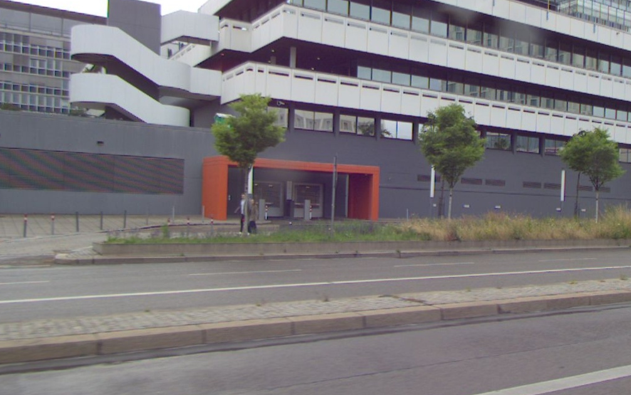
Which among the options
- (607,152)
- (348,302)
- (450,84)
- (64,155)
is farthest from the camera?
(450,84)

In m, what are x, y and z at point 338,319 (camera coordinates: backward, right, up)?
(-7.69, 0.29, -1.46)

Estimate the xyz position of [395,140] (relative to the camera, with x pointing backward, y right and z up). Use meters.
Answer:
(-47.82, 6.25, 4.25)

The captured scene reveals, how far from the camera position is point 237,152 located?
2224cm

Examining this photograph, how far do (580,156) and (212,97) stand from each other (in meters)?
26.9

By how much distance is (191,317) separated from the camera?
7.41 m

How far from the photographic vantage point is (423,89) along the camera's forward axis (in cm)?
4703

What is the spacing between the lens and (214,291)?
10892 mm

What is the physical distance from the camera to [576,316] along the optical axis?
8343mm

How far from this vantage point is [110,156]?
38535 mm

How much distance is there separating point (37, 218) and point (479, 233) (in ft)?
69.9

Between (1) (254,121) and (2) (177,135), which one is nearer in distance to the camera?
(1) (254,121)

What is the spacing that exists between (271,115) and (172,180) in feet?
65.2

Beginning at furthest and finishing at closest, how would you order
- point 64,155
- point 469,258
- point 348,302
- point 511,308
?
point 64,155, point 469,258, point 511,308, point 348,302

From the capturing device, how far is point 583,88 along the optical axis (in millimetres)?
54332

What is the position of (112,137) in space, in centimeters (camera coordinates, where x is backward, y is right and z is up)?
(-3850, -1209, 344)

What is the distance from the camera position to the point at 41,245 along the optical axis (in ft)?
68.9

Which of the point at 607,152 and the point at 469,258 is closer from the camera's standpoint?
the point at 469,258

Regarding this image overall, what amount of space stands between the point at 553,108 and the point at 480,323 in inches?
1988

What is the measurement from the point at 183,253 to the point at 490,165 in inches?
1541

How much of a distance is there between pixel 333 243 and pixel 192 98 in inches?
1201

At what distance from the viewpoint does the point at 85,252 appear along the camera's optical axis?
1753cm

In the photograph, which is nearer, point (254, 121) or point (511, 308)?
point (511, 308)
